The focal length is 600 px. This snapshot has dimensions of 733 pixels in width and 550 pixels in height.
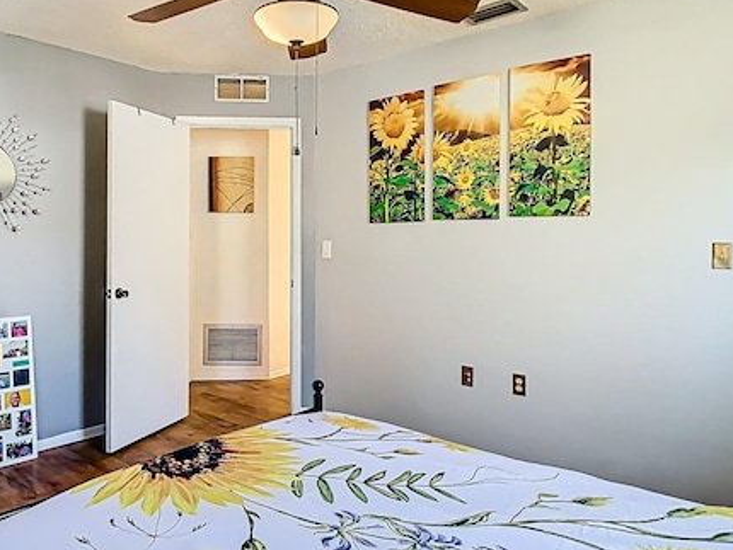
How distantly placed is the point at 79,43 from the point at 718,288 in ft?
11.7

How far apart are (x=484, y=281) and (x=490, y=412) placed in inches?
28.9

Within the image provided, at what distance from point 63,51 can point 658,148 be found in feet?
10.8

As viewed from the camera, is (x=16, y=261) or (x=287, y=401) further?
(x=287, y=401)

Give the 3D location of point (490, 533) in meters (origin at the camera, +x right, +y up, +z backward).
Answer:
(0.25, -0.54, -1.31)

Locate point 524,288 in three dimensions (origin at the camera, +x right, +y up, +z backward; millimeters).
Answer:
(833, -69, -3371)

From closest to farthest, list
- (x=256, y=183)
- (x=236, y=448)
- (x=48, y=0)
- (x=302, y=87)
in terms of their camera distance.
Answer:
(x=236, y=448) < (x=48, y=0) < (x=302, y=87) < (x=256, y=183)

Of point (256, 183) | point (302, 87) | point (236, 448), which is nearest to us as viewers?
point (236, 448)

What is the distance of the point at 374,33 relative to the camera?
3.36 metres

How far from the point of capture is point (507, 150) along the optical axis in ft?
11.1

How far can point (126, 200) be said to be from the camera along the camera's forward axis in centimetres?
349

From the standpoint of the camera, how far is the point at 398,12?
3070mm

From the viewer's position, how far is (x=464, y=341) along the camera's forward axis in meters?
3.59

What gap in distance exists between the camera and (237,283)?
5.49 m

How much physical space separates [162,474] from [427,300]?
7.91ft

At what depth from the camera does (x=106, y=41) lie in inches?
131

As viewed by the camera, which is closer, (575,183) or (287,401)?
(575,183)

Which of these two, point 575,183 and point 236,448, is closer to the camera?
point 236,448

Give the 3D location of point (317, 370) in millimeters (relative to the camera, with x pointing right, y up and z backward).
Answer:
(-353, -668, -4255)

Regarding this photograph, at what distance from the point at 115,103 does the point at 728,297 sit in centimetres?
327

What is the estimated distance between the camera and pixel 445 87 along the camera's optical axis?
3.60 m

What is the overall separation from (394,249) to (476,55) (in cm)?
124

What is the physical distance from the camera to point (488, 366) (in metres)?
3.51
